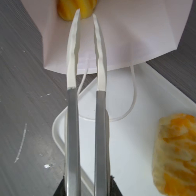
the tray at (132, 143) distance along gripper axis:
12.1 cm.
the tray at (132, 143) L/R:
Right.
